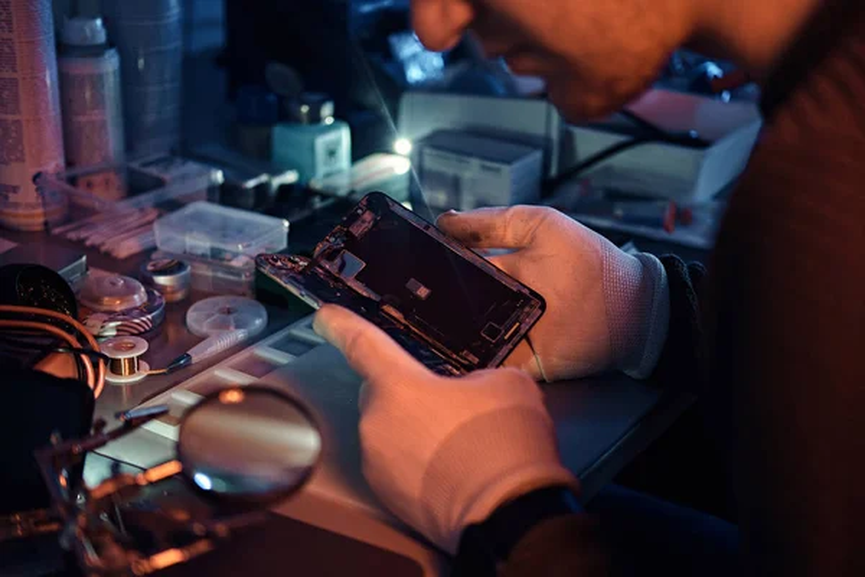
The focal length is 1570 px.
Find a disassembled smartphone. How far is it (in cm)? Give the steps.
Location: (413, 287)
Endpoints: (260, 256), (528, 331)
Size in pixels = √((528 - 260)² + (331 - 256)²) = 278 px
Physical size ≈ 16.8 cm
Depth = focal length · physical size / size in pixels = 1570 · 16.8 / 278 = 94.9 cm
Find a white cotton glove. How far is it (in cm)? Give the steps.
Location: (443, 434)
Endpoints: (313, 325), (575, 486)
Size in pixels = √((575 - 313)² + (486 - 325)²) = 308 px
Physical size ≈ 16.3 cm
Depth = focal length · physical size / size in pixels = 1570 · 16.3 / 308 = 83.1 cm
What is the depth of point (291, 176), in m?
1.239
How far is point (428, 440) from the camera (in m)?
0.831
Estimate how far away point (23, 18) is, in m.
1.082
